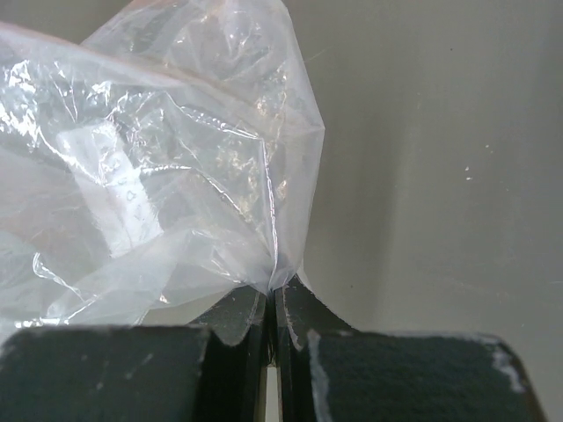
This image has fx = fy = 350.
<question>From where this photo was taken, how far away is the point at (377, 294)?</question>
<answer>7.8 inches</answer>
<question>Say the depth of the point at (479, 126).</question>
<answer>7.2 inches</answer>
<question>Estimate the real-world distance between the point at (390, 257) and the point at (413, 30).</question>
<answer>5.2 inches</answer>
